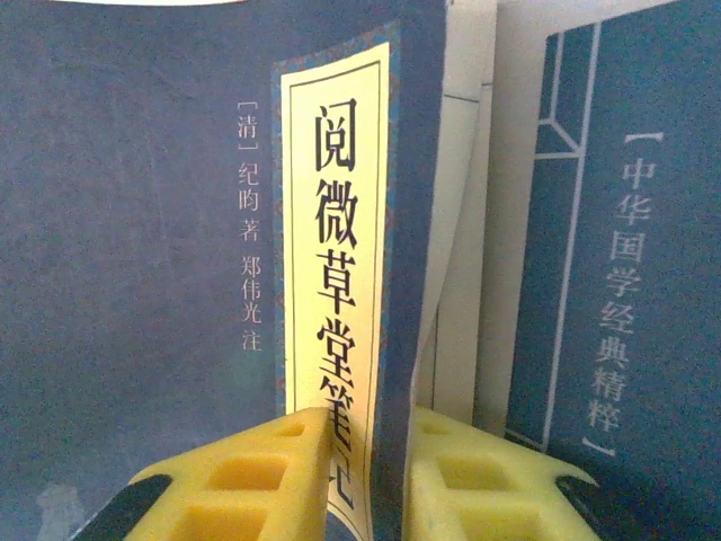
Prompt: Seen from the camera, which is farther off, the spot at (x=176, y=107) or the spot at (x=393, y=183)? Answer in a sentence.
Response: I think the spot at (x=176, y=107).

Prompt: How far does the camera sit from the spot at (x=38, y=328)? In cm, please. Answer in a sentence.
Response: That's 11.5 centimetres.

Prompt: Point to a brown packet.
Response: I can't see the brown packet here.

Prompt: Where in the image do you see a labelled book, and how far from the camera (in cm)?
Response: (x=169, y=225), 11.2 centimetres

